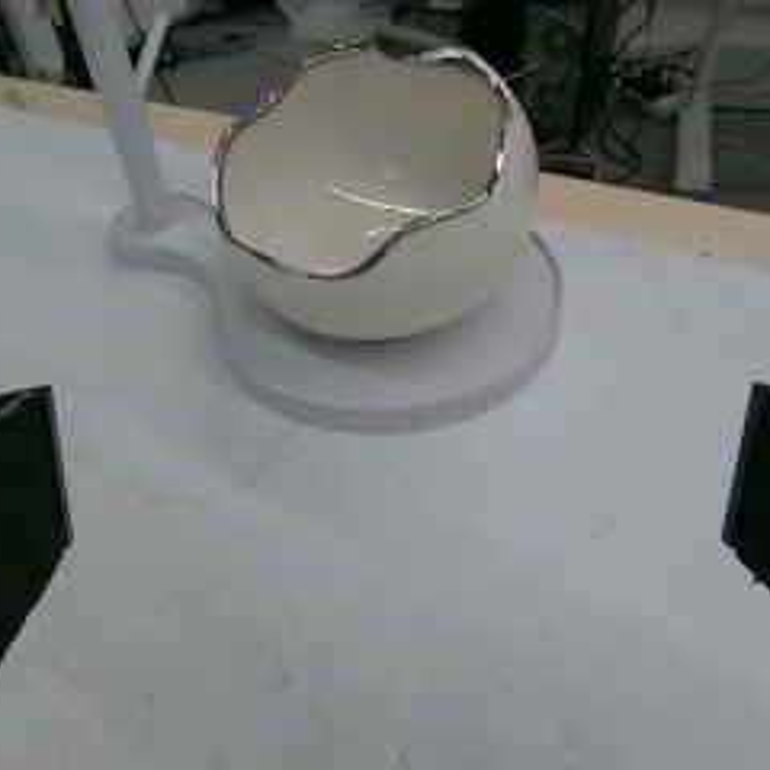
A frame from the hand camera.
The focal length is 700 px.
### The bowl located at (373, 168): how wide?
Around 124 millimeters, I'd say.

